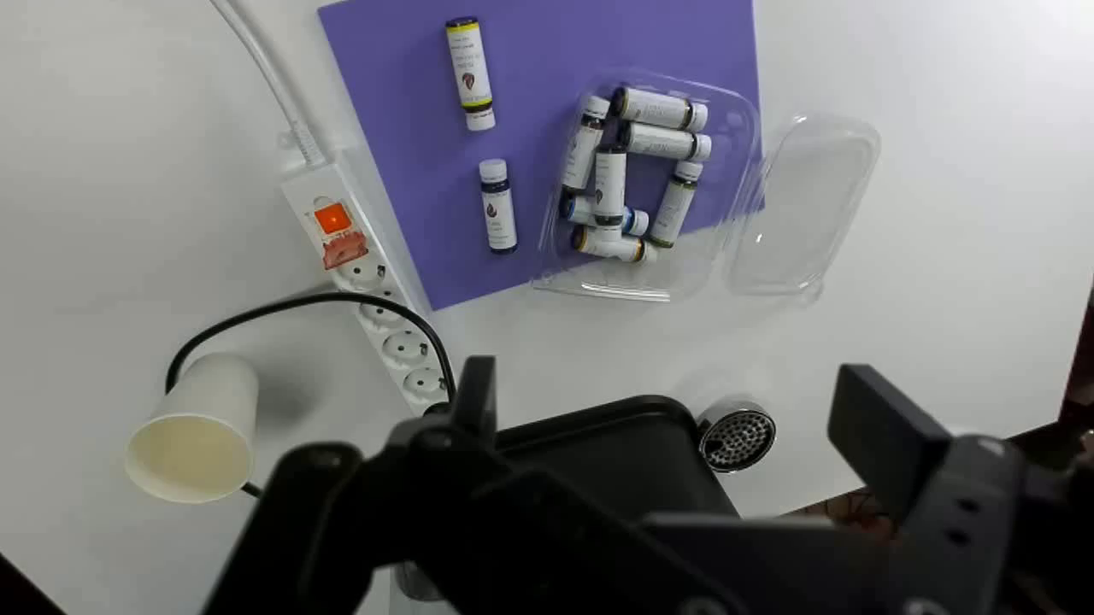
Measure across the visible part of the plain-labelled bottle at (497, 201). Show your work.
True size ~ 8.0 cm
Edges: (492, 159), (504, 253)
Size in the image = sqrt((504 - 492)**2 + (253 - 159)**2) = 95 px
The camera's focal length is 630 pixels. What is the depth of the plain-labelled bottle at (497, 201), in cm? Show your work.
Depth = focal length * true size / size in the image = 630 * 8.0 / 95 = 53.1 cm
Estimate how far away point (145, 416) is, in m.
0.567
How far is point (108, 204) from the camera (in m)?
0.474
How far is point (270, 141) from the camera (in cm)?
47.8
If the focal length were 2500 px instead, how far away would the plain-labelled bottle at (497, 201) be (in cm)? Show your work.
Depth = focal length * true size / size in the image = 2500 * 8.0 / 95 = 210.5 cm
